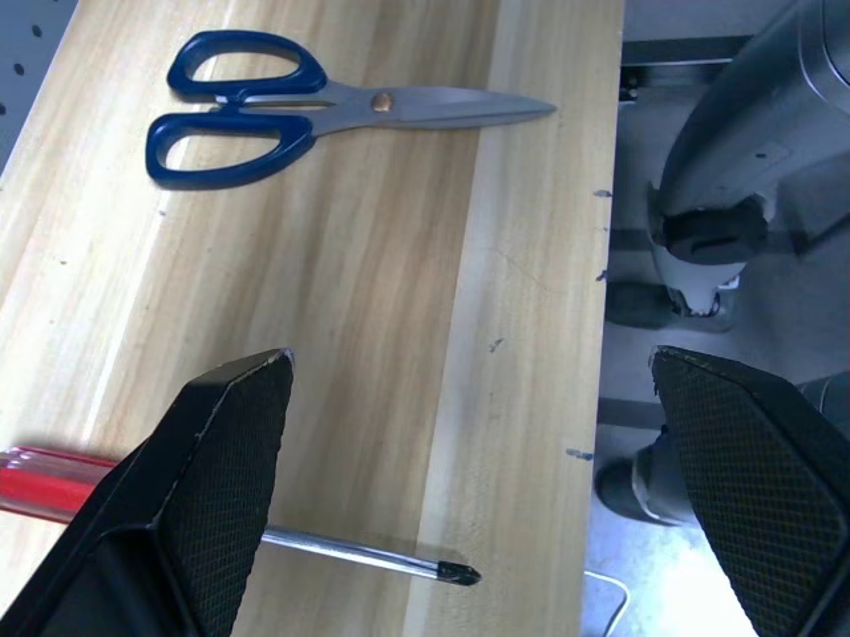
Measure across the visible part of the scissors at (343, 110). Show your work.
Physical span: about 15.4 cm
Edge pixels: (214, 110), (554, 110)
Span in pixels = 554 - 214 = 340 px
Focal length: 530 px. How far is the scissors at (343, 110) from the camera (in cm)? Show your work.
Distance = focal length * physical span / span in pixels = 530 * 15.4 / 340 = 24.0 cm
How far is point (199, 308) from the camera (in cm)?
22.4
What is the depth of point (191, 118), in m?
0.241
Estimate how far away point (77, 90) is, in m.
0.268
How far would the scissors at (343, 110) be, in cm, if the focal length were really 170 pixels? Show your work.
Distance = focal length * physical span / span in pixels = 170 * 15.4 / 340 = 7.7 cm
